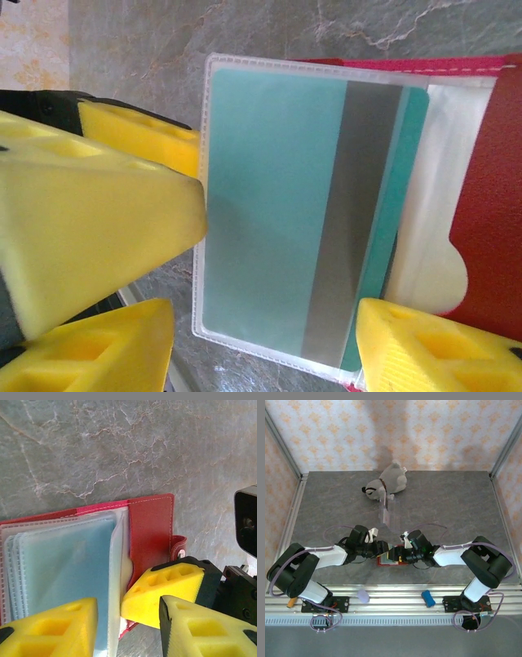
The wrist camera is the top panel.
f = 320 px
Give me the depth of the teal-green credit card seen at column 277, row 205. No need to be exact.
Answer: 9 cm.
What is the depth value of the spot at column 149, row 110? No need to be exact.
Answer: 23 cm.
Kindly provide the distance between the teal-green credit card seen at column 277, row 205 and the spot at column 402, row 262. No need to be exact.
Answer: 4 cm.
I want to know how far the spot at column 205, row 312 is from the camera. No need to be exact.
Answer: 12 cm.
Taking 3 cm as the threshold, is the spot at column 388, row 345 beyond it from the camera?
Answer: Yes.
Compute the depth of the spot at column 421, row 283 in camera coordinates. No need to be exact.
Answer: 8 cm.
